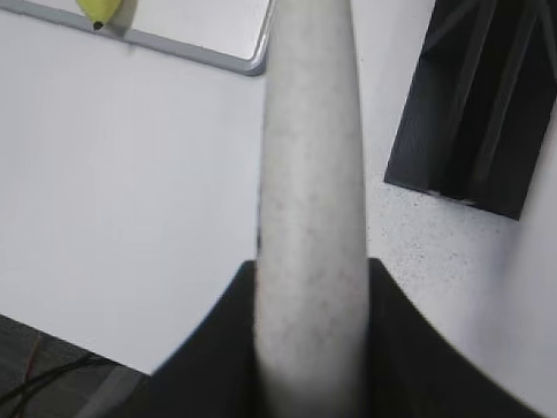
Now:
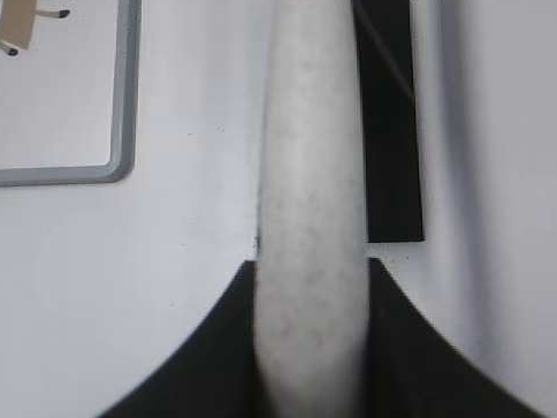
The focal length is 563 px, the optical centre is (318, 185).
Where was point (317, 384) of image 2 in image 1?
moved
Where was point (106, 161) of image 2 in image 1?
[250, 57]
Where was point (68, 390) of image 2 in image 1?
[172, 244]
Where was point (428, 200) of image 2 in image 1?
[539, 187]
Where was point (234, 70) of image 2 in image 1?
[392, 0]
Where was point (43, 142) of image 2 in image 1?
[199, 20]
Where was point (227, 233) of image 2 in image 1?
hidden
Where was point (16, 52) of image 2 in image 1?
out of view
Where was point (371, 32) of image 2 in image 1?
[548, 24]
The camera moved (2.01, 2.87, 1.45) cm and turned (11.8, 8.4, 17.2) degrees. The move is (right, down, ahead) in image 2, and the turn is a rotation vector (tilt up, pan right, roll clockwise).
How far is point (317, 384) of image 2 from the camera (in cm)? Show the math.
Match in image 1: it moved, so can't triangulate
Estimated depth ≈ 8.9 cm
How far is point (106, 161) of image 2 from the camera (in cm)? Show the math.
Match in image 1: (250, 57)
Lens distortion: small
Corrected for the turn = (250, 57) rotated by (-11.8, -8.4, -17.2) degrees = (149, 210)
Disparity in y = 210 − 161 = 49 px
Pixels from centre = 210 − 185 = 25 px
Depth = (focal length × move down − pixels from centre × move ahead) / disparity = (563 × 2.87 − 25 × 1.45) / 49 = (1615.81 − 36.25) / 49 = 1579.56 / 49 = 32.2 cm
